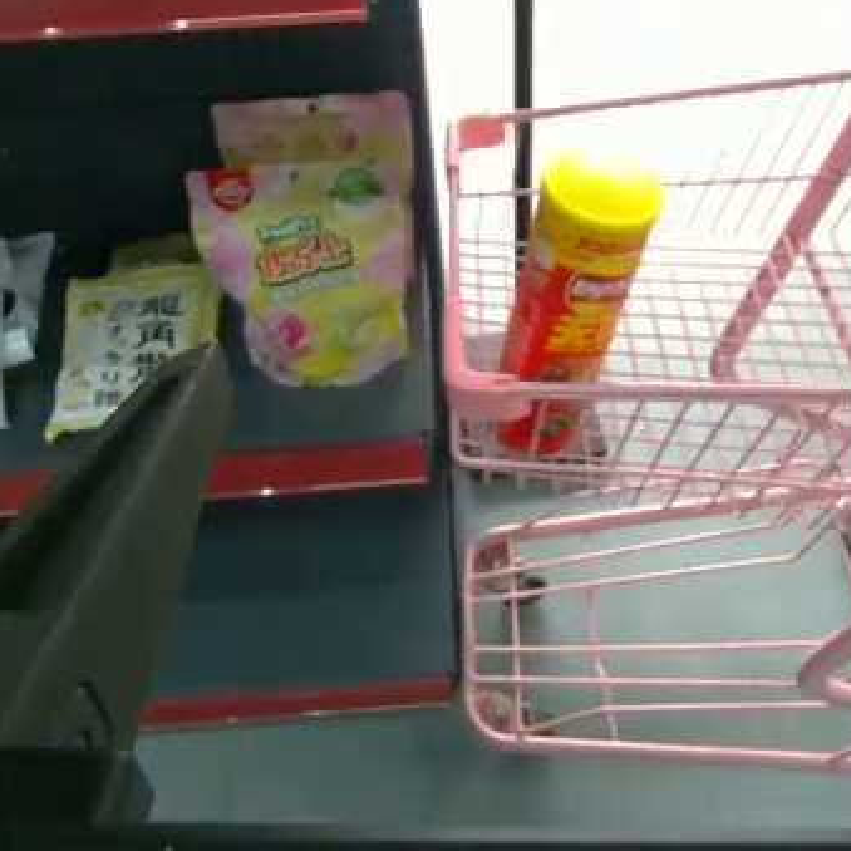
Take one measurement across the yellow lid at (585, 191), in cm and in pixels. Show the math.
True size ≈ 6.5 cm
Endpoints: (542, 185), (661, 202)
Apparent size = √((661 - 542)² + (202 - 185)²) = 120 px
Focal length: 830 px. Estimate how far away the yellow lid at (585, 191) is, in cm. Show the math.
Depth = focal length × true size / apparent size = 830 × 6.5 / 120 = 45.0 cm
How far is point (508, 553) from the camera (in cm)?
107.6
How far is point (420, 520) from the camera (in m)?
1.103
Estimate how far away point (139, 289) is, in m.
0.802
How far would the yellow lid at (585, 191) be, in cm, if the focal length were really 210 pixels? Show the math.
Depth = focal length × true size / apparent size = 210 × 6.5 / 120 = 11.4 cm
